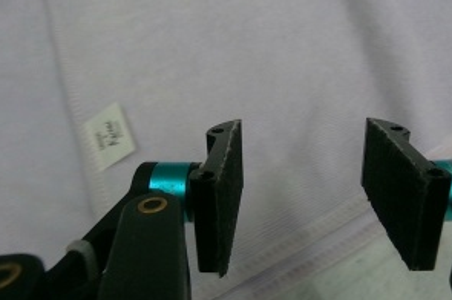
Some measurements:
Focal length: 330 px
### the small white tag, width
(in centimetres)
1.7 centimetres

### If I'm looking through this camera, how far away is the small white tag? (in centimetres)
15.6 centimetres

